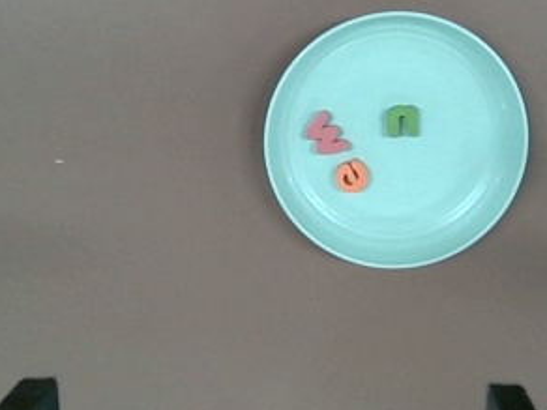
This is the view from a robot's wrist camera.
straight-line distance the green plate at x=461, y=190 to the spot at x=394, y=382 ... 18 cm.
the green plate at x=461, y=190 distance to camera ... 56 cm.
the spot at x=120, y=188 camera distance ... 59 cm.
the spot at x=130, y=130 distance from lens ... 58 cm.
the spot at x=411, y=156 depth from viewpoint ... 56 cm.
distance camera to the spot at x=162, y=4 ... 55 cm.
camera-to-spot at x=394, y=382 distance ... 63 cm.
